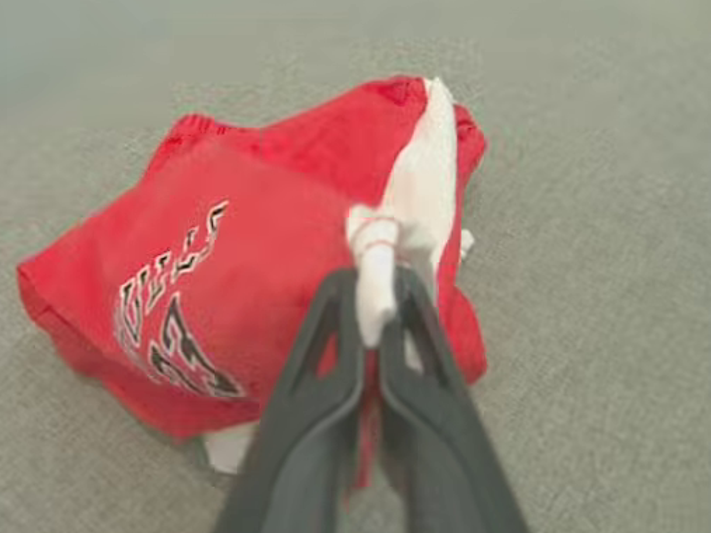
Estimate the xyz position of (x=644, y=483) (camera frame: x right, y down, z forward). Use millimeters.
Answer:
(99, 74, 235)

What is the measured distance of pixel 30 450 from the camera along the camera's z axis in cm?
22.4

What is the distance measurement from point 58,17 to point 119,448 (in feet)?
1.555

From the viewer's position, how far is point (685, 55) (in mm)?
415

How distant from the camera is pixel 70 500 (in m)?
0.215

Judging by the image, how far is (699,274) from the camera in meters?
0.296

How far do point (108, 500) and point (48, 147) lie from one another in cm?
19.7

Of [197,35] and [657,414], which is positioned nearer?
[657,414]

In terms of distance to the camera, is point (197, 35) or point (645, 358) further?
point (197, 35)

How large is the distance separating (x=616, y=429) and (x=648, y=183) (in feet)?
0.454

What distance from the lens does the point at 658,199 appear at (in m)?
0.323

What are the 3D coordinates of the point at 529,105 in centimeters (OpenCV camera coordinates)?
(9.3, -8.6, 36.7)

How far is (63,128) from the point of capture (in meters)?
0.351

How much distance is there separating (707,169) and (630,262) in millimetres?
87

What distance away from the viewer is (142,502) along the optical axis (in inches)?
8.51

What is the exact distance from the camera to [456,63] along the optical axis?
0.397 meters

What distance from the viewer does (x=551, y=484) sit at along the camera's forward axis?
0.231 meters

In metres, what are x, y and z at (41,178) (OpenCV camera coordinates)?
(-0.148, -0.041, 0.321)

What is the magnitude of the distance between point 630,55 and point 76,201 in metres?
0.323

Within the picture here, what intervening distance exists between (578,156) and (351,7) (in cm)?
19.4
